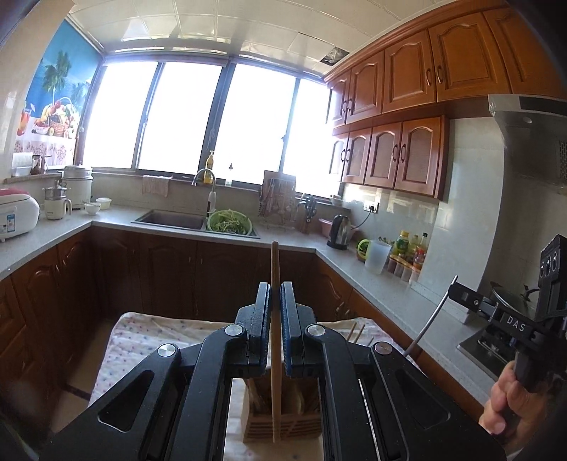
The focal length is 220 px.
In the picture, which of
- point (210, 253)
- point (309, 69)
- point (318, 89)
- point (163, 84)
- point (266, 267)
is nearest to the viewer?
point (210, 253)

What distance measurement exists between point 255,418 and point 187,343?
302 millimetres

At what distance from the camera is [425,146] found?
846mm

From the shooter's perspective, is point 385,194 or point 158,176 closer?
point 385,194

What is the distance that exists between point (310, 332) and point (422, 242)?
134.8 cm

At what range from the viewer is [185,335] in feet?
1.55

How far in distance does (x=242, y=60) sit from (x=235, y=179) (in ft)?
3.79

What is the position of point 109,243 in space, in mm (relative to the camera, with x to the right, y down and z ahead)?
(-969, 64, 1036)

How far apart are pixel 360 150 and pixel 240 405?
5.169 feet

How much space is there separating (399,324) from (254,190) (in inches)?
55.06

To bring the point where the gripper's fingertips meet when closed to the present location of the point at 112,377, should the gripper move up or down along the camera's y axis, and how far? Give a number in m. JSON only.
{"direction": "down", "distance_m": 0.255}

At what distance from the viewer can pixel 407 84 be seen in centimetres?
79.1

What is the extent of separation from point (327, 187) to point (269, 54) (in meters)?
1.39

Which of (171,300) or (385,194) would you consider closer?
(171,300)

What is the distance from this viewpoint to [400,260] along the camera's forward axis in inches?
41.75

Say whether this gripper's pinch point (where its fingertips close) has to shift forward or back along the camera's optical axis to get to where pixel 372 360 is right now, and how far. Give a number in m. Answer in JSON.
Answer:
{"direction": "back", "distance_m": 0.072}

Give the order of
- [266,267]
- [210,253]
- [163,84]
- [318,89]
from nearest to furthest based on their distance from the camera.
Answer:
[210,253]
[266,267]
[163,84]
[318,89]

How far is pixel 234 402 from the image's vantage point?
32.4 centimetres

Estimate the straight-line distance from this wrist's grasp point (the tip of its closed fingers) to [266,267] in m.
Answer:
1.19

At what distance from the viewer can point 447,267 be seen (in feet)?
2.41

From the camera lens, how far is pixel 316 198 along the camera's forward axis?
1.99 meters

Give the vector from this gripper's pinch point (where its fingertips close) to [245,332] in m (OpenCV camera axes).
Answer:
(-0.010, 0.001, -0.058)

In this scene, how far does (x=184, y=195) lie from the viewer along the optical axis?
158.6 cm

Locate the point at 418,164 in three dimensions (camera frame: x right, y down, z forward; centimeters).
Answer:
(74.6, -35.0, 90.1)

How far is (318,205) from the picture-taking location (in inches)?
73.67

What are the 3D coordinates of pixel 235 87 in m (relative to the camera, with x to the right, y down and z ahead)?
(-0.338, -1.314, 1.643)

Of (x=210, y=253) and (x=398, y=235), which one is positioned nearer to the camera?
(x=210, y=253)
